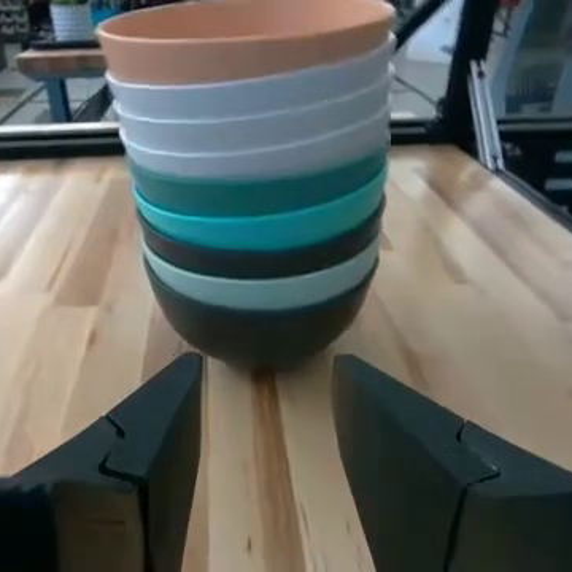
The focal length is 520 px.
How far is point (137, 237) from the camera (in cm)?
52.1
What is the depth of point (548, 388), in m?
0.328
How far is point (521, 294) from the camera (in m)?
0.418
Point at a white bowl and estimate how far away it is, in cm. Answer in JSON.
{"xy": [291, 89], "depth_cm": 21.7}
